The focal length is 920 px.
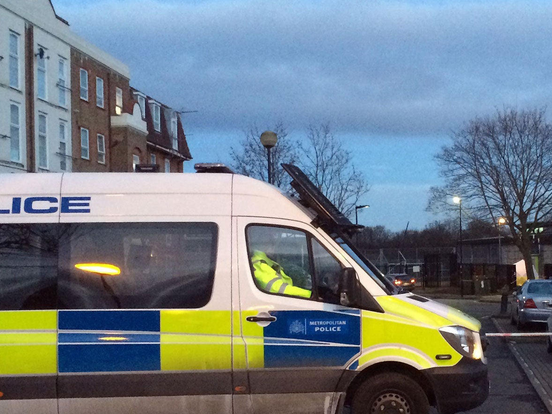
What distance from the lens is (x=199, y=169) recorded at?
9.71 metres

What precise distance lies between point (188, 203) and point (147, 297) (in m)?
0.97

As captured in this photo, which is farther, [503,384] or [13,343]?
[503,384]

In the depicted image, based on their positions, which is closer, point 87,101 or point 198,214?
point 198,214

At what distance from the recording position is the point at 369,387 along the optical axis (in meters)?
8.63

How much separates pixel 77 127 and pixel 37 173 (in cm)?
3237

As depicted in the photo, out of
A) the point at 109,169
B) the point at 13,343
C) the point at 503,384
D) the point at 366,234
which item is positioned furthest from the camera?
the point at 366,234

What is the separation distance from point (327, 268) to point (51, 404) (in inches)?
112

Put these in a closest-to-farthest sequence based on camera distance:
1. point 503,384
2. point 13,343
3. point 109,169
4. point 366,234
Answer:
point 13,343
point 503,384
point 109,169
point 366,234

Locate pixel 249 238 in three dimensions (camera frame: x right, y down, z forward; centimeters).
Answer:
(-25, 30, 872)

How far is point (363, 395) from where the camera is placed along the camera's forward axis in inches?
340

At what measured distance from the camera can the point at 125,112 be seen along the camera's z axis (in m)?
45.9

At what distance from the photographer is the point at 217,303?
8.60 metres

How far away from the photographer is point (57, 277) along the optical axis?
28.3 feet

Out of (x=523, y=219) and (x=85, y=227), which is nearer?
(x=85, y=227)

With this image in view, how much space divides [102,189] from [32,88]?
93.7 ft

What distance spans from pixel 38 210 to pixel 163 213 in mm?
1188

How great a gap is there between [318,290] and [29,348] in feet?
8.97

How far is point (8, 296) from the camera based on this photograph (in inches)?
339

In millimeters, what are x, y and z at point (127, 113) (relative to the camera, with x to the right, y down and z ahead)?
(-7359, -4636, 45692)

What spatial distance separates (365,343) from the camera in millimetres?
8619

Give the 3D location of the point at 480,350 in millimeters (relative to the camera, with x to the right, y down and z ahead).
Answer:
(1993, 1399, 8952)

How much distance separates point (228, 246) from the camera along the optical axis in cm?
866
